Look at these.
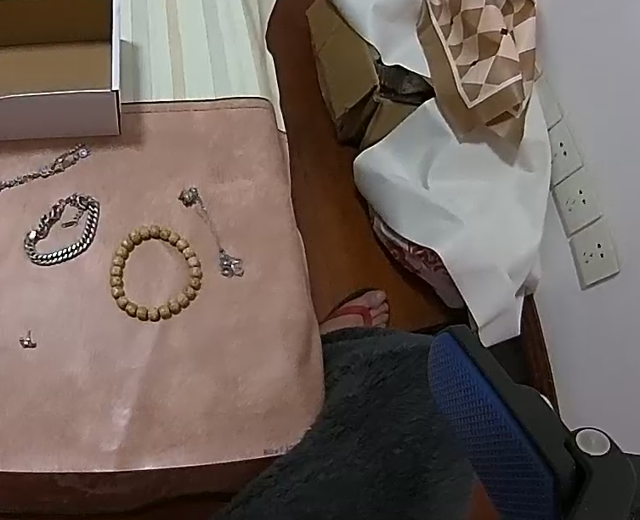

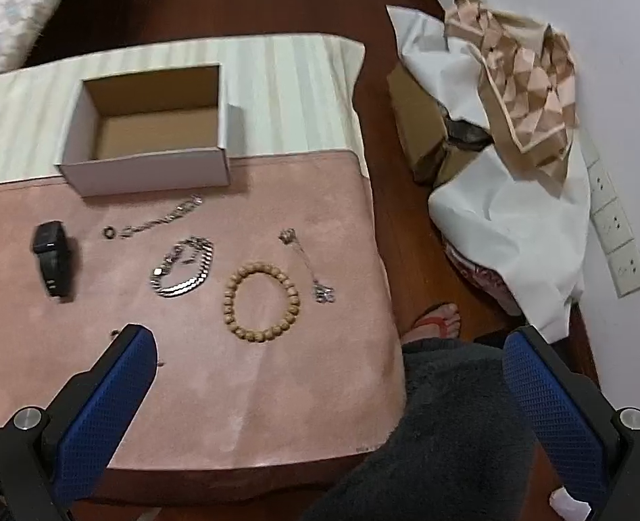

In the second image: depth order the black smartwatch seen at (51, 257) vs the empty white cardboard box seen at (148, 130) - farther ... empty white cardboard box
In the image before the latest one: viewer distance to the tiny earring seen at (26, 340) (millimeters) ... 361
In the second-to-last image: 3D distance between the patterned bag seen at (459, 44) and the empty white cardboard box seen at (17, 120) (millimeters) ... 748
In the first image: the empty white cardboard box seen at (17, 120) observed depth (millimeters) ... 377
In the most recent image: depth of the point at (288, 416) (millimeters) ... 370
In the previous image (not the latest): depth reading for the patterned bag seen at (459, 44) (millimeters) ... 856
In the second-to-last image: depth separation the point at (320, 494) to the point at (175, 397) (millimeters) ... 62
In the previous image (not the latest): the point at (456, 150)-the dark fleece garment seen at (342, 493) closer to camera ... dark fleece garment seen at (342, 493)
